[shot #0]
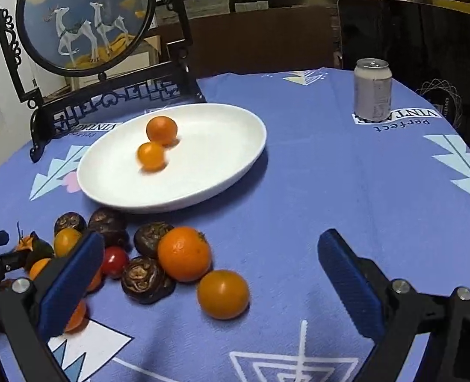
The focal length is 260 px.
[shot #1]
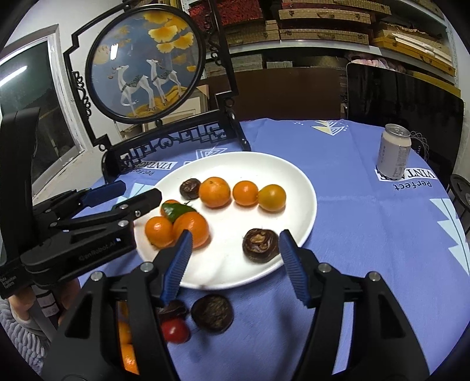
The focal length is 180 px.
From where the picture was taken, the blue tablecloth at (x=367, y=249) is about 7in away.
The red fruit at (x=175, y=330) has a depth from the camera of 5in.
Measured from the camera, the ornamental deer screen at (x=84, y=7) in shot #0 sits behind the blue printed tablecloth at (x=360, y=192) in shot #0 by 4in.
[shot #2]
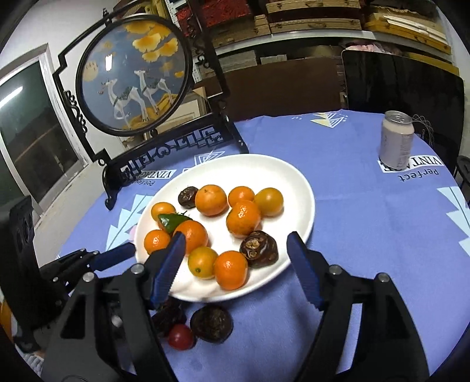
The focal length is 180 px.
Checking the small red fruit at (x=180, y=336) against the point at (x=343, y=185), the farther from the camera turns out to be the point at (x=343, y=185).
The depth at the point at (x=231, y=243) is 9in.
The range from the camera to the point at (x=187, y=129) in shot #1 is 16in.
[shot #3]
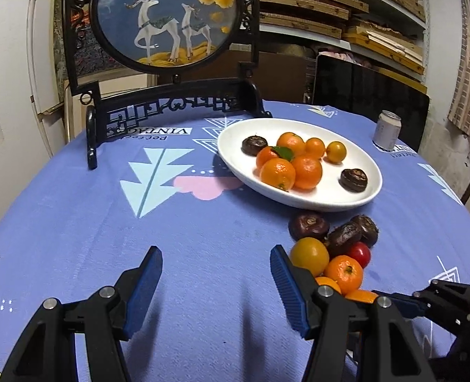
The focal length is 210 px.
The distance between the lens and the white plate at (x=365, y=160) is 12in.
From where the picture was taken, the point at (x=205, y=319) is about 6in away.
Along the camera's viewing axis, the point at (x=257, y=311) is 6in out.
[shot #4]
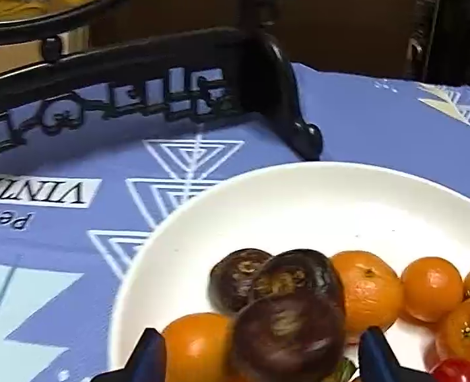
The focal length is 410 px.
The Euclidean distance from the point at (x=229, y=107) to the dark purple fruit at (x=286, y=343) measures 11in.
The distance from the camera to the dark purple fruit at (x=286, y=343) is 5in.
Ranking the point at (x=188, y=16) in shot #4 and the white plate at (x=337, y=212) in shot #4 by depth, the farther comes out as the point at (x=188, y=16) in shot #4.
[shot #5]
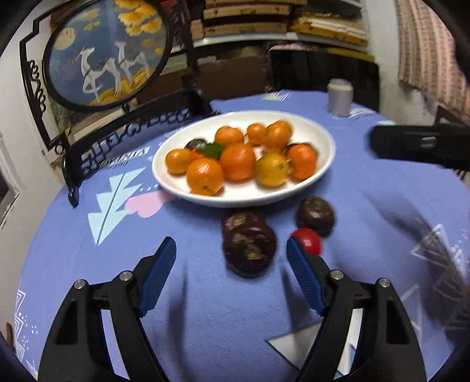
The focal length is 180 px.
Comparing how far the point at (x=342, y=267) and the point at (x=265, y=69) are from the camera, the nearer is the point at (x=342, y=267).
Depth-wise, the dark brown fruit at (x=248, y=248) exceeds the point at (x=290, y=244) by 1in.
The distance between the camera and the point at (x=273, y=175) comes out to 7in.
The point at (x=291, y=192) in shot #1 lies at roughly 10in from the camera.
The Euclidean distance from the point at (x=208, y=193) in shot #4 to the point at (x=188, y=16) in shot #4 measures 34in.
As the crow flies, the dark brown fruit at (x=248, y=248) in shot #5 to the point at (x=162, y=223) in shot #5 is 4in.
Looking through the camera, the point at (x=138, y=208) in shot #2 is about 14in away.
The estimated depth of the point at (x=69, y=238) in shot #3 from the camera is 7in.
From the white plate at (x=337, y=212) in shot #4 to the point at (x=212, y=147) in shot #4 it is 5in.
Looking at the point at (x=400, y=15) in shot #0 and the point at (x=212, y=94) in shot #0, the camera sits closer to the point at (x=212, y=94) in shot #0.
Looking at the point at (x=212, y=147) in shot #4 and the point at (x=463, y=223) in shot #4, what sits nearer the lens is the point at (x=463, y=223) in shot #4.
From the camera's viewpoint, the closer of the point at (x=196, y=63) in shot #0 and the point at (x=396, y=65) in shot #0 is the point at (x=396, y=65) in shot #0.
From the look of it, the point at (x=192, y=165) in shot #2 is 17in from the camera.
